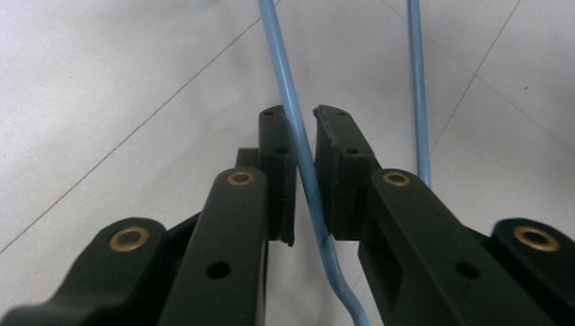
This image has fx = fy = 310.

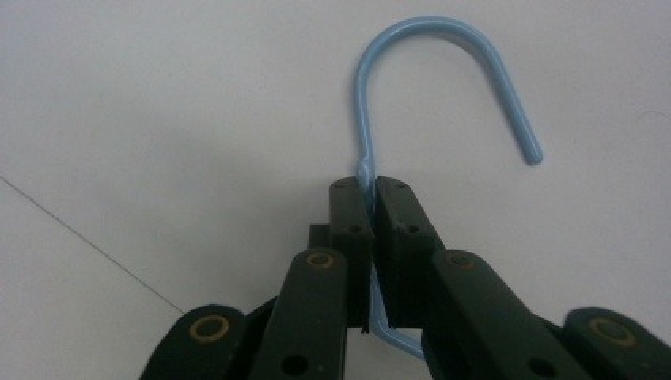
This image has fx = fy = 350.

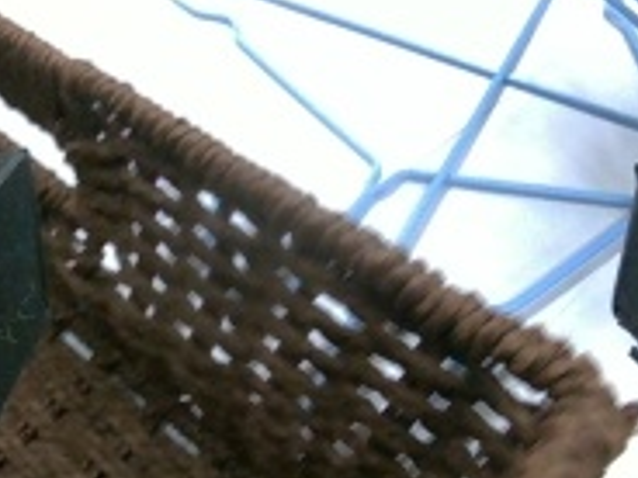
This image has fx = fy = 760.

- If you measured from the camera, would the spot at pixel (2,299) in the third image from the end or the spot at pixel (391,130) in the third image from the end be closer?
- Between the spot at pixel (391,130) in the third image from the end and the spot at pixel (2,299) in the third image from the end, the nearer to the camera turns out to be the spot at pixel (2,299) in the third image from the end.
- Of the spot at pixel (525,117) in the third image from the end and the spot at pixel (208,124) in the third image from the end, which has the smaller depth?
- Of the spot at pixel (525,117) in the third image from the end and the spot at pixel (208,124) in the third image from the end, the shallower in depth is the spot at pixel (208,124) in the third image from the end.
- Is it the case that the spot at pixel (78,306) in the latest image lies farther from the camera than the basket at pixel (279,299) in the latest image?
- Yes
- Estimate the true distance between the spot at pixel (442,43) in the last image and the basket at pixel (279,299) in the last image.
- The straight-line distance between the spot at pixel (442,43) in the last image and the basket at pixel (279,299) in the last image is 29.2 cm.
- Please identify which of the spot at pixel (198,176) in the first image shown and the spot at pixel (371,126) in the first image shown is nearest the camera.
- Between the spot at pixel (198,176) in the first image shown and the spot at pixel (371,126) in the first image shown, the lens is nearest to the spot at pixel (198,176) in the first image shown.
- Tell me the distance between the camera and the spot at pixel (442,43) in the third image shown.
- Looking through the camera, the spot at pixel (442,43) in the third image shown is about 42.2 cm away.
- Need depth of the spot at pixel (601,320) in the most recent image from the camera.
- The depth at the spot at pixel (601,320) in the most recent image is 28.7 cm.
